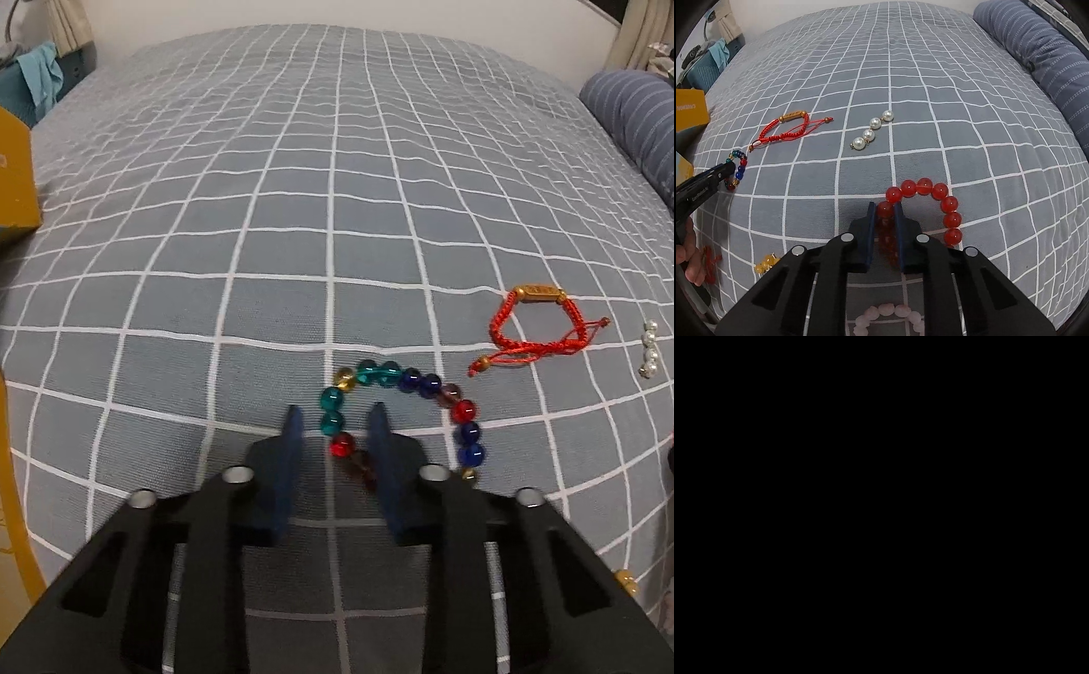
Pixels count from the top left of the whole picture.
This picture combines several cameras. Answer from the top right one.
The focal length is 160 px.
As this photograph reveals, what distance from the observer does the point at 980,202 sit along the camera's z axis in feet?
0.40

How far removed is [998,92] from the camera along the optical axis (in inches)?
8.08

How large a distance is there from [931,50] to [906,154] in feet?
1.02

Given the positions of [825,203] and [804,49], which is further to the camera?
[804,49]

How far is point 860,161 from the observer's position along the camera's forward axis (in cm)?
14.1

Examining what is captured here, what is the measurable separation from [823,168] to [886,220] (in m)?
0.07

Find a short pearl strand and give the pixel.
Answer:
(872, 130)

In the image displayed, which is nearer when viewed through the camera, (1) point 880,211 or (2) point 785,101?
(1) point 880,211

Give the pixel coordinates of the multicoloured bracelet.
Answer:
[741, 168]

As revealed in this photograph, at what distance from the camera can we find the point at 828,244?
0.07 m

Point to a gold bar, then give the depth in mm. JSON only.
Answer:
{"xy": [792, 116], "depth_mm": 168}

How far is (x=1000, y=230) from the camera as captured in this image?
0.356 ft

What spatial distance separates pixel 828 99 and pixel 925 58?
0.693 feet

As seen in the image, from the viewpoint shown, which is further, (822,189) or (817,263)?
(822,189)

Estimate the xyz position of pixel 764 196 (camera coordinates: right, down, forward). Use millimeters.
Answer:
(-122, 28, 122)

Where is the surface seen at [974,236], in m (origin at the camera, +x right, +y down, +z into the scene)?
(0.073, 0.056, 0.109)

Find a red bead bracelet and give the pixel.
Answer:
(934,191)

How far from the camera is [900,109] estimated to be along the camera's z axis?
172 millimetres

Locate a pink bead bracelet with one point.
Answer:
(889, 312)

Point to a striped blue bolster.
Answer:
(1037, 59)

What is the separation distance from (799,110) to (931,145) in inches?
6.81

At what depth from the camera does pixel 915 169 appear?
135 mm

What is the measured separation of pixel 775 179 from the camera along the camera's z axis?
0.13 m
